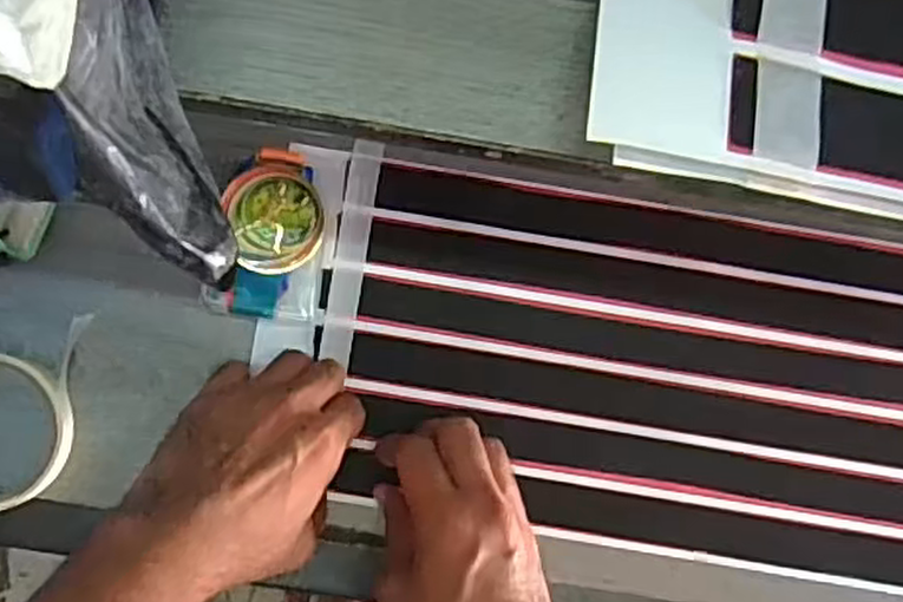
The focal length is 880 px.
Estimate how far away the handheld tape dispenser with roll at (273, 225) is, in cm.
52.9
